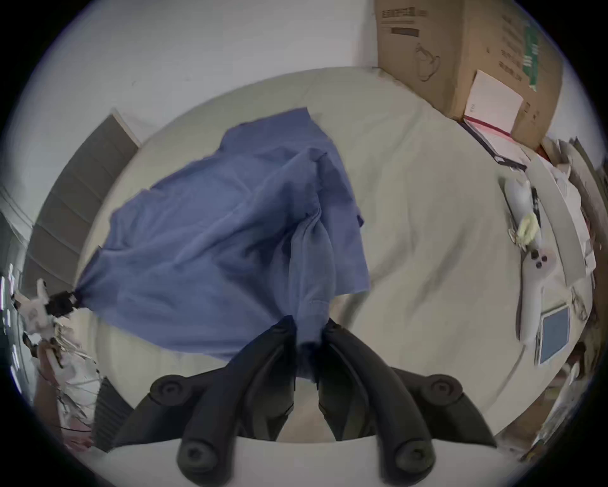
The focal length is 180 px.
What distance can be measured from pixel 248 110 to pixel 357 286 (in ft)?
1.71

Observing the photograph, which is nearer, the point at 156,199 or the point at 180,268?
the point at 180,268

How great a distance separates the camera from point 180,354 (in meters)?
0.15

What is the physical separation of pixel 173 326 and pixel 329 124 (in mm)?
398

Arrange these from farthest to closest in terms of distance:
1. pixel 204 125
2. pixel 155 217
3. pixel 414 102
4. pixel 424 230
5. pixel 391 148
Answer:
pixel 204 125 → pixel 414 102 → pixel 155 217 → pixel 391 148 → pixel 424 230

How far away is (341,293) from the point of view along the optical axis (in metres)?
0.15

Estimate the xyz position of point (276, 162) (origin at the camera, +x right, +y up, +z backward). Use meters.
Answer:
(-0.040, 0.118, -0.244)

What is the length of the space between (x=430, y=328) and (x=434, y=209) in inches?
5.30

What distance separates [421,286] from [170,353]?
0.30 meters

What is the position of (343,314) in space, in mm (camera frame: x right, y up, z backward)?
(36, -64, -152)

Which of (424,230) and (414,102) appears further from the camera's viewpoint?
(414,102)

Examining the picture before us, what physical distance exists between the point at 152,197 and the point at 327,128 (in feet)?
1.25

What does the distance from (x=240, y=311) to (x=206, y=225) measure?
0.13 meters

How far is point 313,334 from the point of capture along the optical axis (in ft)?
0.29

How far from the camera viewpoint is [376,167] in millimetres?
216

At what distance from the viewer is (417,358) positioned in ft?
0.40

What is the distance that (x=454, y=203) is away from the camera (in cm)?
17.3

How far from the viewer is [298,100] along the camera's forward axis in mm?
366

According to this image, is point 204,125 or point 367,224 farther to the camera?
point 204,125

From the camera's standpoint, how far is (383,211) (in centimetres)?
18.7

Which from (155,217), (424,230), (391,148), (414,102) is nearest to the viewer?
(424,230)

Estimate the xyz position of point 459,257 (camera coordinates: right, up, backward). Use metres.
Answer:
(0.168, -0.015, -0.147)

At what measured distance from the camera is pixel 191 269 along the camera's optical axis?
0.641 feet
